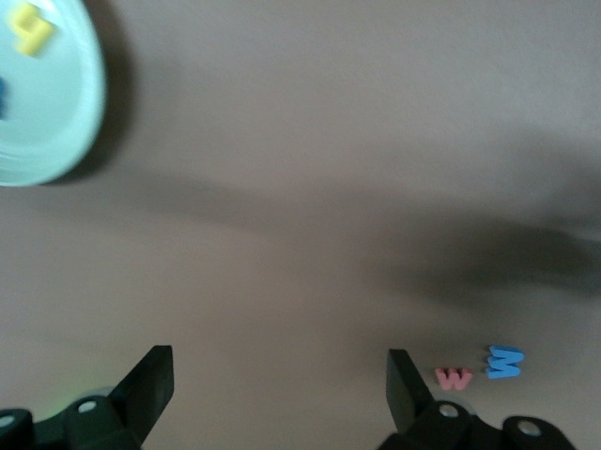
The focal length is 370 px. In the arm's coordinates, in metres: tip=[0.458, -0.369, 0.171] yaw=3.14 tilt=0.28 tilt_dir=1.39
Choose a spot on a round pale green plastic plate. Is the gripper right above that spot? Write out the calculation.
Round pale green plastic plate: at (53, 94)
Where the gripper would land: (301, 225)
Error right in the image ≈ -0.201 m
Error up in the image ≈ 0.119 m
Image right, in the arm's axes = (cos(yaw), sin(yaw)) = (cos(3.14), sin(3.14)) = (-1.000, 0.002)
Image up, in the arm's axes = (-sin(yaw), cos(yaw)) = (-0.002, -1.000)
Move = error right × image right + error up × image up = -0.201 × (-1.000, 0.002) + 0.119 × (-0.002, -1.000) = (0.201, -0.119) m
New position = tip + move = (0.458, -0.369) + (0.201, -0.119) = (0.659, -0.488) m
Distance to move = √(0.201² + (-0.119)²) = 0.234 m
Lined up (within 0.02 m)? 0.234 ≥ 0.02, so no
